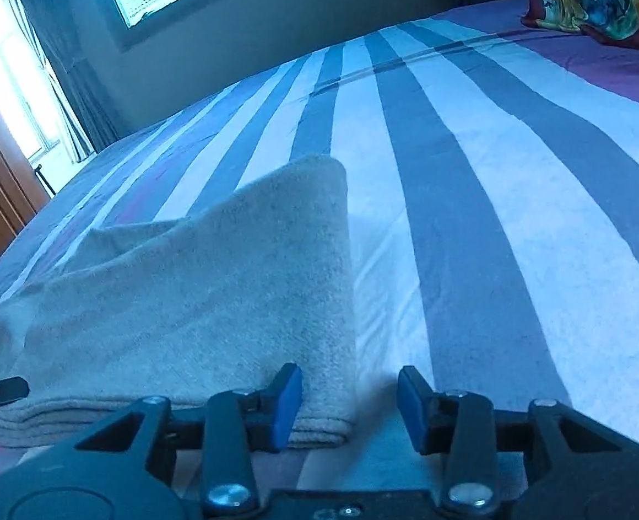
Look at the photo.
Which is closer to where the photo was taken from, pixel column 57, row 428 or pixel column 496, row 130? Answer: Pixel column 57, row 428.
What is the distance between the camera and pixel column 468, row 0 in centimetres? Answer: Around 152.3 cm.
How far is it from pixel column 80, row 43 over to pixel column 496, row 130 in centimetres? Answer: Around 220.4 cm.
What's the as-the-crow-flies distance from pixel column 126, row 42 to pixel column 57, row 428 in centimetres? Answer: Around 216.9 cm.
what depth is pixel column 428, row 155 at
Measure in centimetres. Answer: Around 28.5 cm.
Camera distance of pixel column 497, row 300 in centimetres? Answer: Around 16.0 cm.
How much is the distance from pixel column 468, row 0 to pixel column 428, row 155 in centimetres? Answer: Around 176.7 cm.
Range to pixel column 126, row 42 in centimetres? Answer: Around 174.1 cm.
